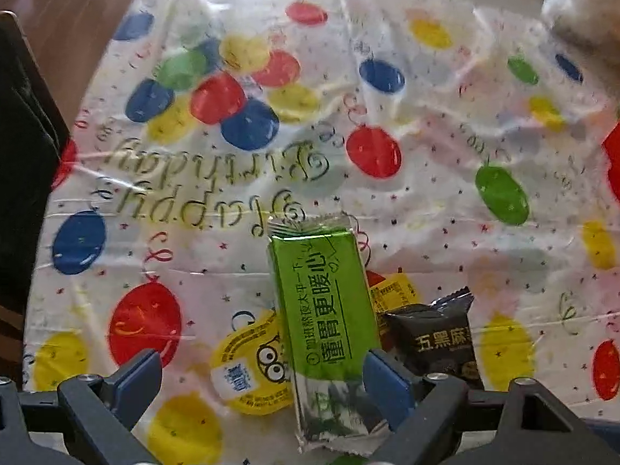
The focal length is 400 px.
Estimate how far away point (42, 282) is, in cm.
23.1
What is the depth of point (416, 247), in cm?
23.9
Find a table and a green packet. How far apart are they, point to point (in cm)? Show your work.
Table: at (429, 79), depth ≈ 30.9 cm
Green packet: at (324, 302), depth ≈ 19.4 cm
Gap in the image plane ≈ 21.4 cm
Depth gap = 30.9 - 19.4 = 11.5 cm
Total distance = √(gap in the image plane² + depth gap²) = √(21.4² + 11.5²) = 24.3 cm
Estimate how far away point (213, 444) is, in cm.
19.3
